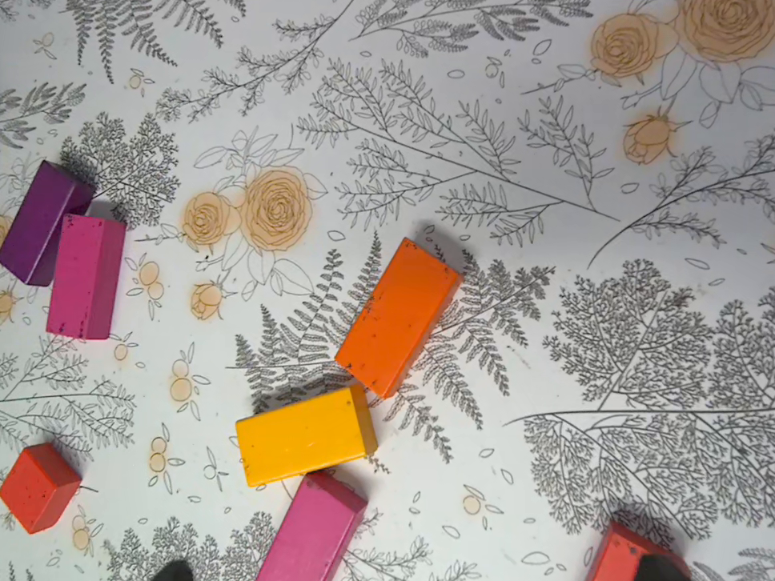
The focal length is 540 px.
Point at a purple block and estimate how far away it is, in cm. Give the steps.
Pixel: (59, 195)
Endpoints: (18, 278), (69, 175)
Size in pixels = √((69 − 18)² + (278 − 175)²) = 115 px
True size ≈ 6.0 cm
Distance from the camera = focal length × true size ÷ size in pixels = 540 × 6.0 ÷ 115 = 28.2 cm
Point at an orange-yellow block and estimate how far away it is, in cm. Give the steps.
Pixel: (411, 295)
Endpoints: (360, 381), (434, 256)
Size in pixels = √((434 − 360)² + (381 − 256)²) = 145 px
True size ≈ 6.0 cm
Distance from the camera = focal length × true size ÷ size in pixels = 540 × 6.0 ÷ 145 = 22.3 cm
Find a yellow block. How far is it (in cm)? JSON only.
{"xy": [299, 439], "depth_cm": 24.0}
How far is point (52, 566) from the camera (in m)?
0.290
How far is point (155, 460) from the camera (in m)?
0.278
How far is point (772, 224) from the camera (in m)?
0.209
